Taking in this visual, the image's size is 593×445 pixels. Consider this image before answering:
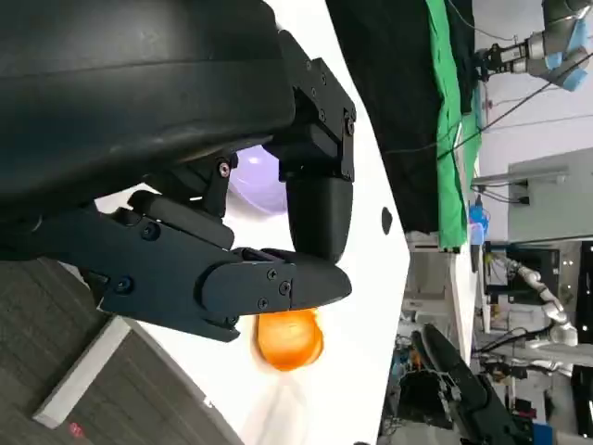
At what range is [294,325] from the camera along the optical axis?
0.377 meters

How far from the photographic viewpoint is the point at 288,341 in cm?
37.2

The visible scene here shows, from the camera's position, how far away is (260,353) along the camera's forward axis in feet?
1.208
